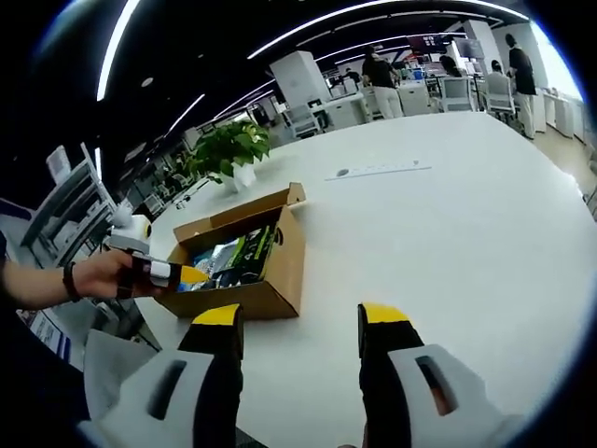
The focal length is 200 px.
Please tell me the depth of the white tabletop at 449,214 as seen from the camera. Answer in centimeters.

26.2

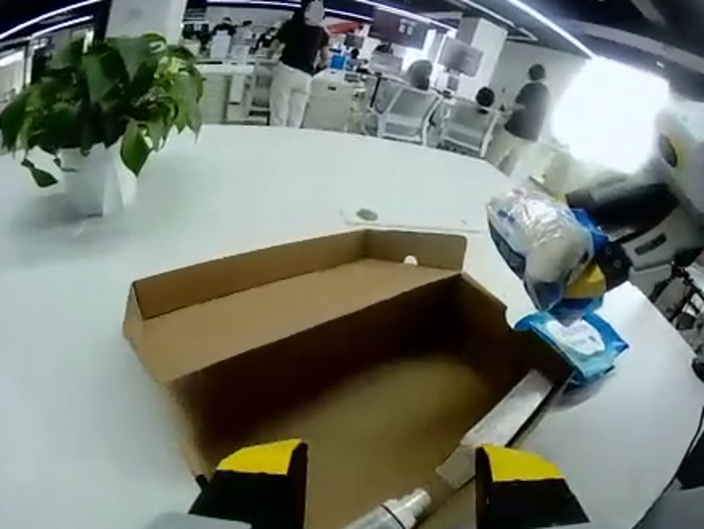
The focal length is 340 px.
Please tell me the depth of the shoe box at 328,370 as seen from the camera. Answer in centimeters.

27.7

